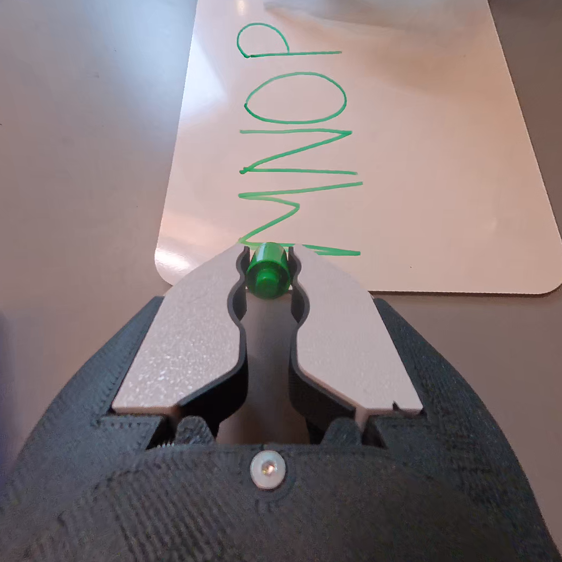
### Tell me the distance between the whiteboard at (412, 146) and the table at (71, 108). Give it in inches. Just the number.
9.7

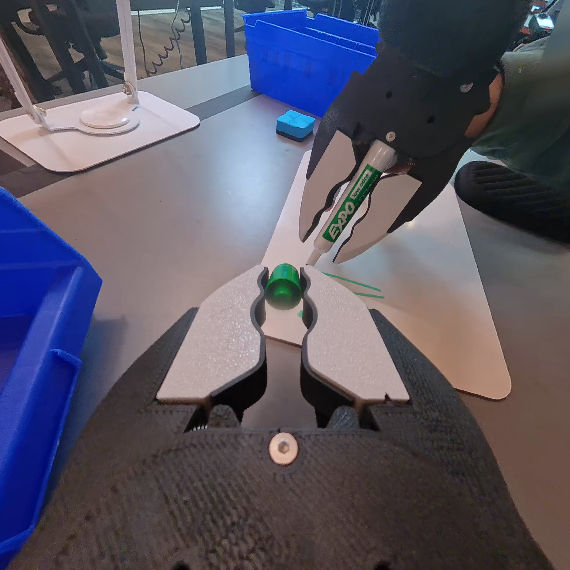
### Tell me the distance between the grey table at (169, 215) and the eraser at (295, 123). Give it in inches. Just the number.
10.4

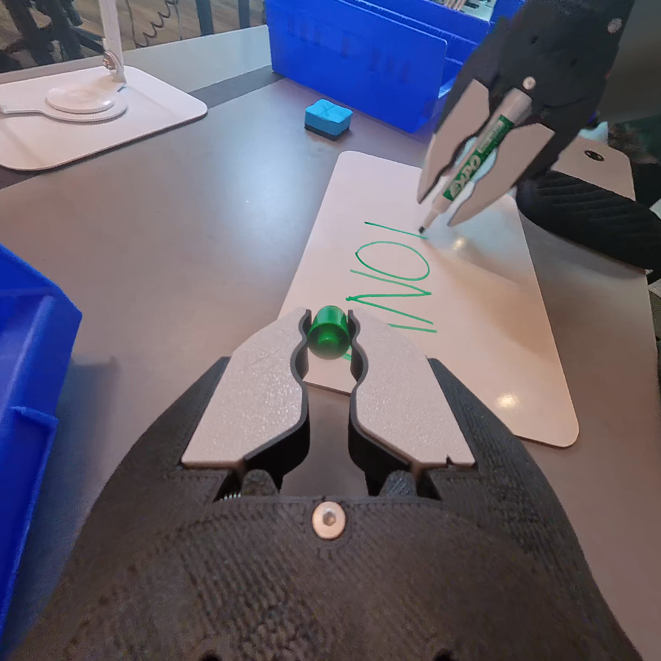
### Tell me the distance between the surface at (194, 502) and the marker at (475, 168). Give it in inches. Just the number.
11.3

